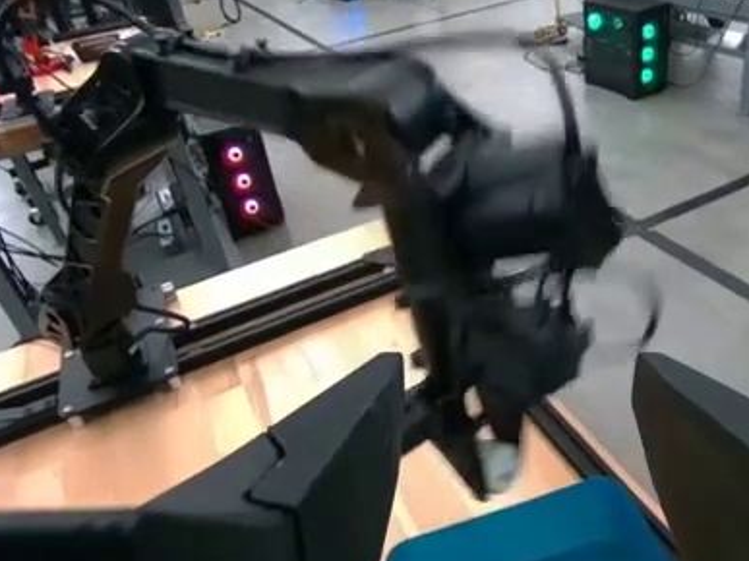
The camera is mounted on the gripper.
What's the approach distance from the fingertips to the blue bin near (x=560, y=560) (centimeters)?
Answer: About 29.2 cm along the axis.
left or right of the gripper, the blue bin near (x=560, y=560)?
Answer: I'd say right.
